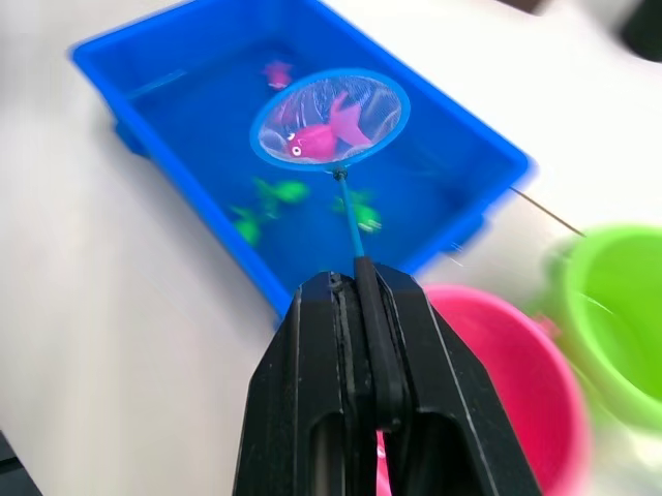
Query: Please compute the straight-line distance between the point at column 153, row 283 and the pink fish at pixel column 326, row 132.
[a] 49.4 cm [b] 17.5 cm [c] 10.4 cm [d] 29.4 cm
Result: b
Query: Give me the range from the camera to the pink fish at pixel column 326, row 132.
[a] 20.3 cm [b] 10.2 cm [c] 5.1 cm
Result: a
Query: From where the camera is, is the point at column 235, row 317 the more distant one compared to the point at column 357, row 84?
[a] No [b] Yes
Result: b
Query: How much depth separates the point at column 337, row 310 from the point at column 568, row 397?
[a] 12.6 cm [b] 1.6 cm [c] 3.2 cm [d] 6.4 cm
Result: a
